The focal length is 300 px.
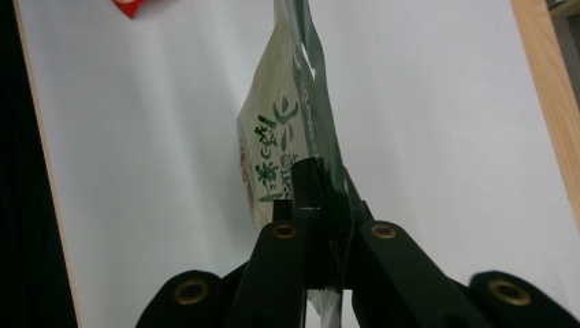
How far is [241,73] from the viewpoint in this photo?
0.882 feet

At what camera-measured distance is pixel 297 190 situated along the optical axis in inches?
3.43

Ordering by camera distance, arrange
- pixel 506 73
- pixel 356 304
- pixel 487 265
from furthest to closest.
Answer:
pixel 506 73, pixel 487 265, pixel 356 304

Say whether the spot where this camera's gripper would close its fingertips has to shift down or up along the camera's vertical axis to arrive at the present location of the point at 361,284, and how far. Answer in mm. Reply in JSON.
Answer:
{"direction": "down", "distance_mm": 23}

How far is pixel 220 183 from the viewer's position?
254 millimetres

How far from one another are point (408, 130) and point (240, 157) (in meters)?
0.17

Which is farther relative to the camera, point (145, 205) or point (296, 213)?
point (145, 205)

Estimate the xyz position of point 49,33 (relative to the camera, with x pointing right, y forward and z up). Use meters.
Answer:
(-0.192, 0.237, 0.105)

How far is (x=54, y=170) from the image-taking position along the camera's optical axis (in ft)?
0.74

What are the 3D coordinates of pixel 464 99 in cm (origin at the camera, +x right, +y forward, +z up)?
(19.1, 32.2, 7.0)

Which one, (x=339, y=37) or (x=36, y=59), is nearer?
(x=36, y=59)

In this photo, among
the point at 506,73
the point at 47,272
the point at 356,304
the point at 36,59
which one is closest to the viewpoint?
the point at 356,304

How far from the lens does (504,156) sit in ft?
1.06

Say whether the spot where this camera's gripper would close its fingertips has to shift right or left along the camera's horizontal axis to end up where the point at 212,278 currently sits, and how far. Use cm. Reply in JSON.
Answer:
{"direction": "left", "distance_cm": 2.4}

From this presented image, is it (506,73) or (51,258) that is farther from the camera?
(506,73)

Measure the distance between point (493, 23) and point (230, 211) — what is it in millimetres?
363

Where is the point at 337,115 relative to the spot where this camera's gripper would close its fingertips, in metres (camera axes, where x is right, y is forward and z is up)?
(0.037, 0.173, 0.053)

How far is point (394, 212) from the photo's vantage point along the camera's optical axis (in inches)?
11.32

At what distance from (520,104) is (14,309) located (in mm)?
554

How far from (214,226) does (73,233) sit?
10.5 cm

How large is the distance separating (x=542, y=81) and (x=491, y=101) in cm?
11.2

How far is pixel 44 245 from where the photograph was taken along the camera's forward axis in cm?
28.0

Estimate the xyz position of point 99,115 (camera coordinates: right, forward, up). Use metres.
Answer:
(-0.153, 0.238, 0.039)

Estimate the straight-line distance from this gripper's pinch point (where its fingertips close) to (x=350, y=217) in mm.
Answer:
36

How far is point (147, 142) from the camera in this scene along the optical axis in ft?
0.80

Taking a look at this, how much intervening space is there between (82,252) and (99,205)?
0.04 metres

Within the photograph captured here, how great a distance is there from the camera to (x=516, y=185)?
0.32 meters
